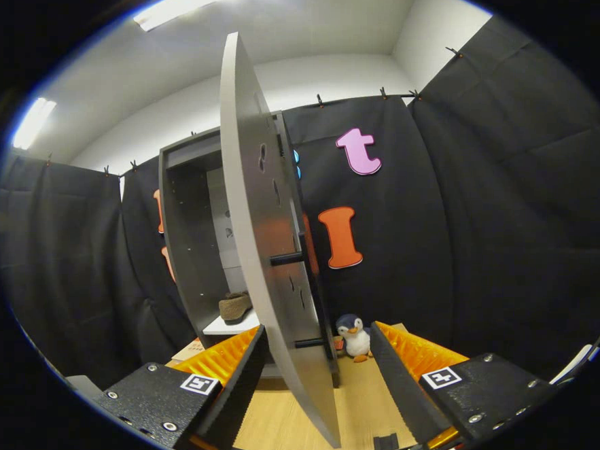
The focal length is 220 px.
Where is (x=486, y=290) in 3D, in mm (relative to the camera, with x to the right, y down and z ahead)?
(861, 340, 721)

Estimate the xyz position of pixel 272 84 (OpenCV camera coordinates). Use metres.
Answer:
(-0.205, -1.110, 1.235)

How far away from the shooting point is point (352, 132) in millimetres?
1025

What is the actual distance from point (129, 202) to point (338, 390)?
5.281 feet

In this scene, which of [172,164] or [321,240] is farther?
[321,240]

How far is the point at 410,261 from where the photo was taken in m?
0.919

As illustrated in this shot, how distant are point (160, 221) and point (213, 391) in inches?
52.07

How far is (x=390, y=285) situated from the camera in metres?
0.931

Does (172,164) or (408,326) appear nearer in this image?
(172,164)

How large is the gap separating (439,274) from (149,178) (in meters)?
1.766

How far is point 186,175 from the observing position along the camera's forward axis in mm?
681

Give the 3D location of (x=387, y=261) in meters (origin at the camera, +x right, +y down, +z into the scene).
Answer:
(0.396, 0.187, 0.942)

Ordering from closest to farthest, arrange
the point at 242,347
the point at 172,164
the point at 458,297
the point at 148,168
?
the point at 242,347 < the point at 172,164 < the point at 458,297 < the point at 148,168

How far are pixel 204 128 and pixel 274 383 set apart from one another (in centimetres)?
162.1

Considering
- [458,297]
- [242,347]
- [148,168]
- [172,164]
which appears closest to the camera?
[242,347]

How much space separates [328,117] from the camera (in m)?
1.053

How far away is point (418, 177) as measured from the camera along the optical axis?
938mm

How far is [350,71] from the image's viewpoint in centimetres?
118.7

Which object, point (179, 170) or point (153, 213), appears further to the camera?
point (153, 213)

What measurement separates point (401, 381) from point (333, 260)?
91.9cm

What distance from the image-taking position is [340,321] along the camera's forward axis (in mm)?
683

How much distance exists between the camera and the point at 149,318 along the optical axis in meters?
0.996

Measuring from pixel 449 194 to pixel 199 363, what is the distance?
1.142m
